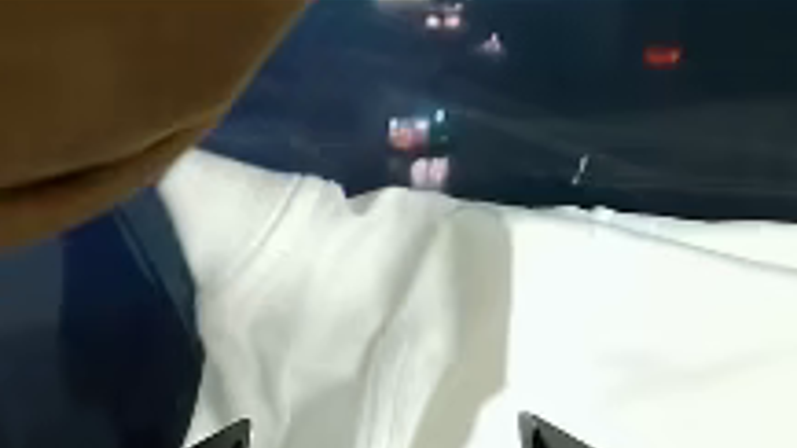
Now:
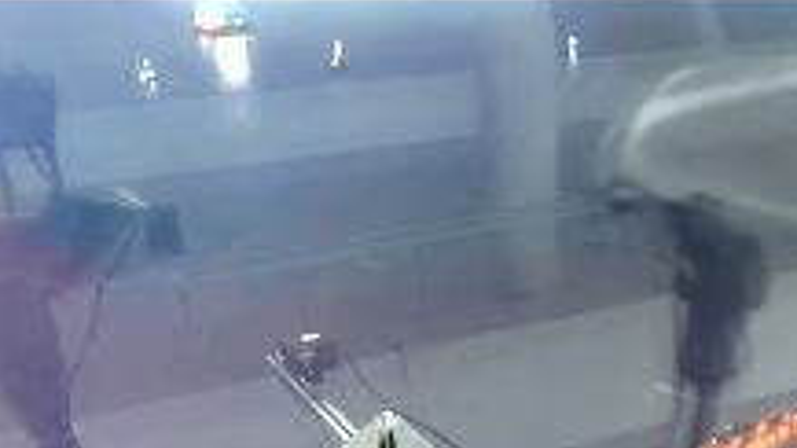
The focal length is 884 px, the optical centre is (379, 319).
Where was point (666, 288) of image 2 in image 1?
out of view
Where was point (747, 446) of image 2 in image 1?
out of view
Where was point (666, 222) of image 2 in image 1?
out of view
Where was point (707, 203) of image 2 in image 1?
out of view
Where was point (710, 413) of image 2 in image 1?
out of view
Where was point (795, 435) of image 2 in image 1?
out of view
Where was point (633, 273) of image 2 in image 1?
out of view
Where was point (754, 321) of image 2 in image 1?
out of view
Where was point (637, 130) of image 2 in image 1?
out of view
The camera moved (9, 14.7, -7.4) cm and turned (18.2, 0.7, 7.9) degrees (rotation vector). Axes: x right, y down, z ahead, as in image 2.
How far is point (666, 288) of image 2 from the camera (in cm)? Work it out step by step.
In image 1: out of view, so can't triangulate
Estimated depth ~ 42.9 cm
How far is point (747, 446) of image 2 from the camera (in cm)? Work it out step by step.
In image 1: out of view, so can't triangulate
Estimated depth ~ 48.0 cm
